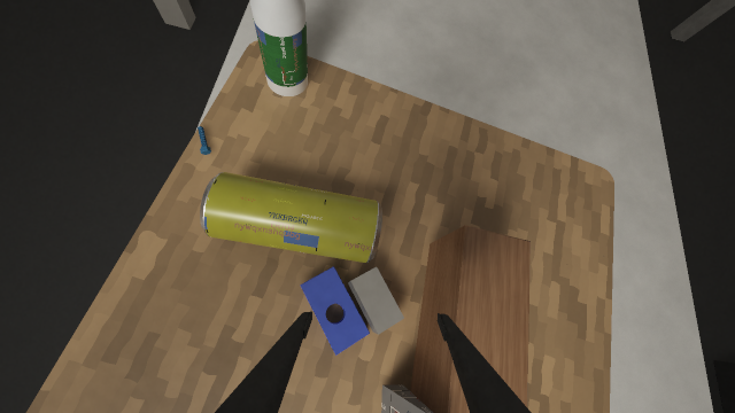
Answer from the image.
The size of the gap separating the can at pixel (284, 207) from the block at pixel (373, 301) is 0.6 centimetres.
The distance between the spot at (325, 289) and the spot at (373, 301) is 4.0 centimetres.
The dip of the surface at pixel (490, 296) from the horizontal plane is 0°.
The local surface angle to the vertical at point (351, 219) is 90°.
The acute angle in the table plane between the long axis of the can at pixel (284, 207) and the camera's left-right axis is 8°.
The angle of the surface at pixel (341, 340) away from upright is 90°.
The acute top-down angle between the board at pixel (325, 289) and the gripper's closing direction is 59°.
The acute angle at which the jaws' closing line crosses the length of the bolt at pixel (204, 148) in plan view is 70°.
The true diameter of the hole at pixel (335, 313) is 1.6 centimetres.
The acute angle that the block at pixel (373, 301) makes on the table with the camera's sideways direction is 61°.
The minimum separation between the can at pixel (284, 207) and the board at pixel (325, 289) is 0.8 centimetres.
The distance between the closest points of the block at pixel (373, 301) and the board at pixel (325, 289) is 0.4 centimetres.
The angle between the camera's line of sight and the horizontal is 70°.
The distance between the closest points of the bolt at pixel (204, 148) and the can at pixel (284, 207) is 4.3 centimetres.
